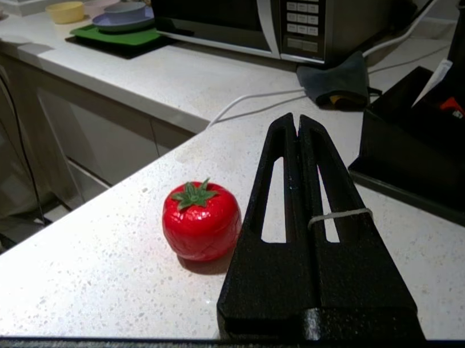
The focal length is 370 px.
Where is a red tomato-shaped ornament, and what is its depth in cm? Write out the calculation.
Position in the image: (201, 214)
Edges: (195, 181), (208, 260)
Size in the image = √((208 - 195)² + (260 - 181)²) = 80 px
True size ≈ 7.8 cm
Distance = focal length · true size / size in the image = 370 · 7.8 / 80 = 36.1 cm
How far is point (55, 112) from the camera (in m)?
1.10
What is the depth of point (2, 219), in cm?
127.4
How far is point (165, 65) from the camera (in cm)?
81.4
